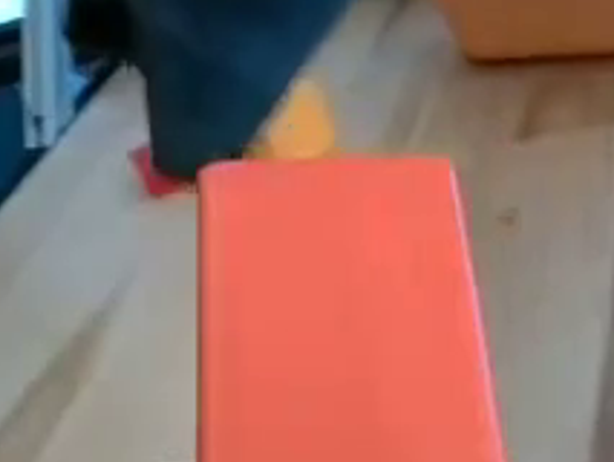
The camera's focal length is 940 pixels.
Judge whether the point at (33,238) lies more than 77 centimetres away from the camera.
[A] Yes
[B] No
B
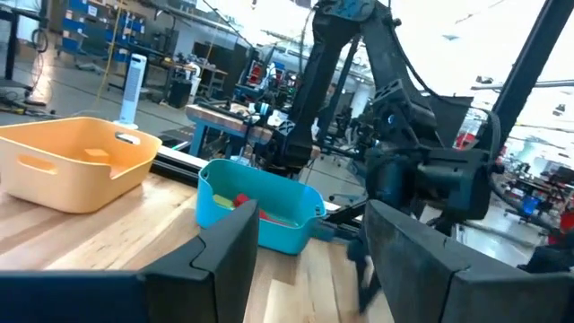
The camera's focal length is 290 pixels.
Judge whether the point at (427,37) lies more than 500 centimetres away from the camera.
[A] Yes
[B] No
B
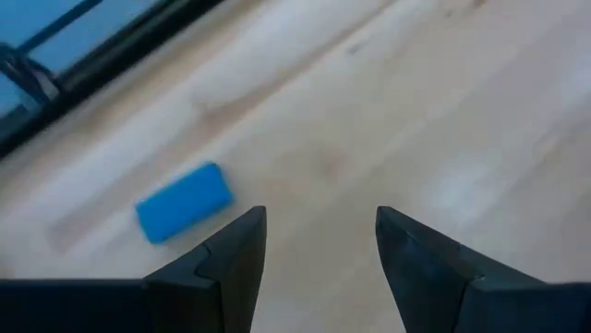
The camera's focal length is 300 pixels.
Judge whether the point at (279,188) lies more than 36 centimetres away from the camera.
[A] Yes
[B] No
B
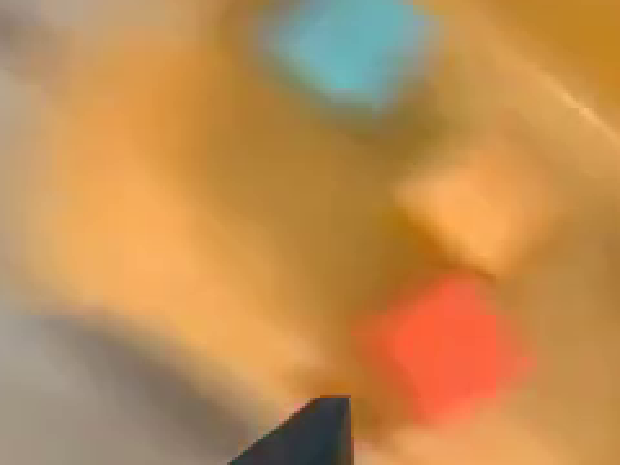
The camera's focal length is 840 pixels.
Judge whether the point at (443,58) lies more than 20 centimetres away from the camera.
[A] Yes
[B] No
A
